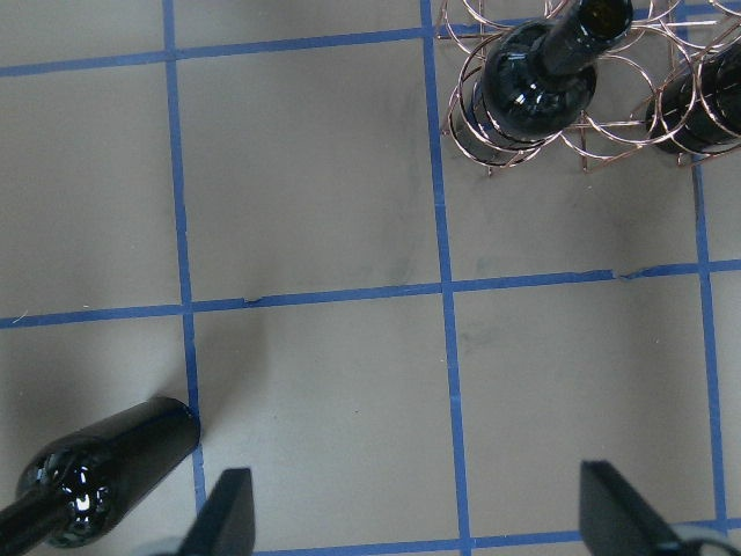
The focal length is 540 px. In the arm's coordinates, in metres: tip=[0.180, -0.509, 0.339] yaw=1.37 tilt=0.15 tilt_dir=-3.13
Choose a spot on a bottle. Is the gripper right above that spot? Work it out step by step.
Bottle: at (90, 475)
Where the gripper would land: (399, 360)
Offset right in the picture ≈ -0.202 m
Offset up in the picture ≈ -0.056 m
Picture right, in the arm's axes = (cos(yaw), sin(yaw)) = (cos(1.37), sin(1.37)) = (0.199, 0.980)
Picture up, in the arm's axes = (-sin(yaw), cos(yaw)) = (-0.980, 0.199)
Move = offset right · picture right + offset up · picture up = -0.202 · (0.199, 0.980) + (-0.056) · (-0.980, 0.199) = (0.015, -0.209) m
New position = tip + move = (0.180, -0.509) + (0.015, -0.209) = (0.195, -0.718) m
Length of the move = √(0.015² + (-0.209)²) = 0.210 m
Lined up (within 0.02 m)? 0.210 ≥ 0.02, so no
